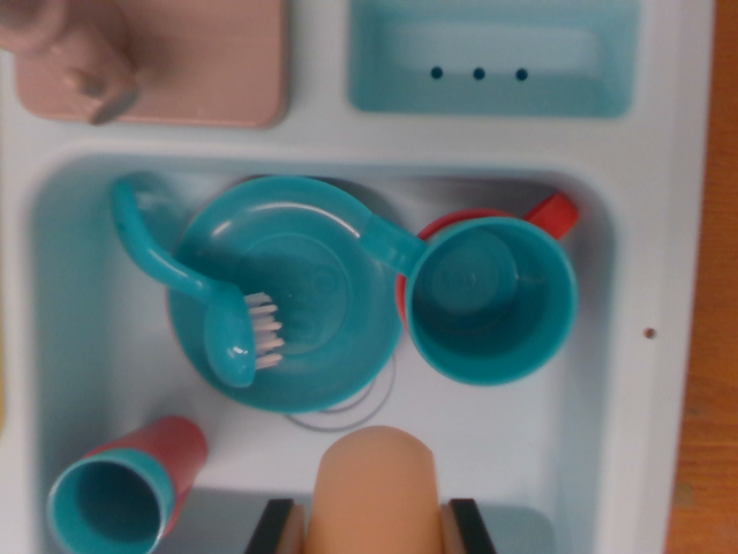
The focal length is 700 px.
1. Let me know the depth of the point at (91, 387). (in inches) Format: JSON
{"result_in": 11}
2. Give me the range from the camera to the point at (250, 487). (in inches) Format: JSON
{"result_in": 12}
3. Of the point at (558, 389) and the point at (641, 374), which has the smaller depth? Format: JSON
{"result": "point at (641, 374)"}
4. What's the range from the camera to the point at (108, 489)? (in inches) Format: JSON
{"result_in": 11}
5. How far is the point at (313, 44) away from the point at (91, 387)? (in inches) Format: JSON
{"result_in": 6}
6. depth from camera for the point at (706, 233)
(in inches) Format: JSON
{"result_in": 13}
